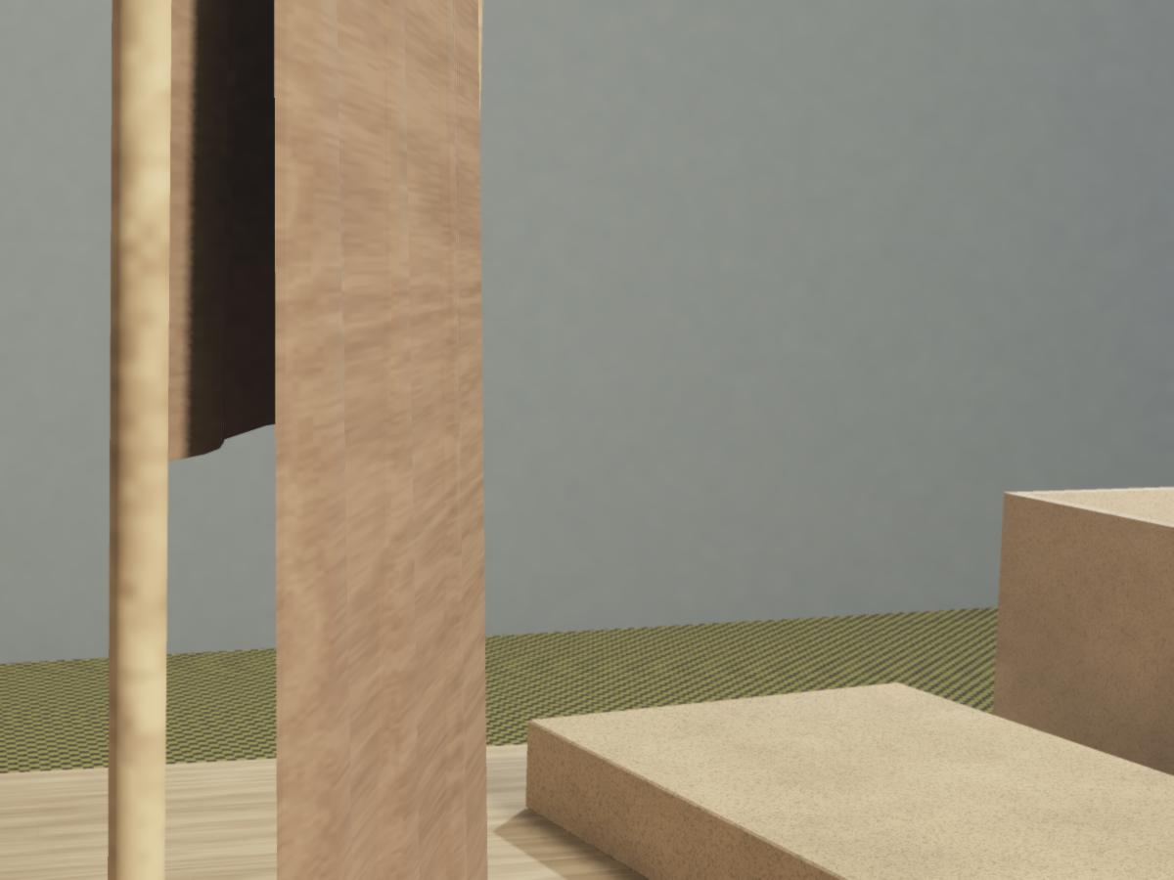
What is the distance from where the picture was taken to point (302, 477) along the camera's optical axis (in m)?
0.246

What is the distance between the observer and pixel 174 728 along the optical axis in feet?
10.828

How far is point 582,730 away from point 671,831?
90 mm

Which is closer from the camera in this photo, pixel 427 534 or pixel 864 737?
pixel 427 534

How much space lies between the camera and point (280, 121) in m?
0.237

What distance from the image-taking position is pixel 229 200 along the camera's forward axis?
265 millimetres

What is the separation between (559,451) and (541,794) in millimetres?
3445

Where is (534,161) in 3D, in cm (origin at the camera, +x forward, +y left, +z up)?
(410.5, 11.2, 59.6)

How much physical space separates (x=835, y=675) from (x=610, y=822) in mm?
3232

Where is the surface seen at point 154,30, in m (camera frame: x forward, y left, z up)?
(0.200, 0.045, 0.043)

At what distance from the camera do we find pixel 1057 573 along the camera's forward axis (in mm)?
827

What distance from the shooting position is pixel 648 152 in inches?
165.71

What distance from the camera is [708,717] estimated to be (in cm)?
77.6

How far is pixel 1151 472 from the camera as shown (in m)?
4.853

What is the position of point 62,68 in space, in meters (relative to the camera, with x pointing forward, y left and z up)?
(3.699, 1.013, 0.717)

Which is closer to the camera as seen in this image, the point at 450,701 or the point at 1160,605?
the point at 450,701

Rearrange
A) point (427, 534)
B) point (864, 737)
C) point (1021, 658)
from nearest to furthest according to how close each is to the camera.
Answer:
point (427, 534), point (864, 737), point (1021, 658)

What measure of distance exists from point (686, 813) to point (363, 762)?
0.380 m

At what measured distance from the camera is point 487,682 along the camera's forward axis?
372.0cm

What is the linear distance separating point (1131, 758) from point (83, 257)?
10.626 feet

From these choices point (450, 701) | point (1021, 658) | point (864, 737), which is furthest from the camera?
point (1021, 658)

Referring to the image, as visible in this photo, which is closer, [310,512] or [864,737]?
[310,512]

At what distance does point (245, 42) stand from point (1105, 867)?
42.9 cm
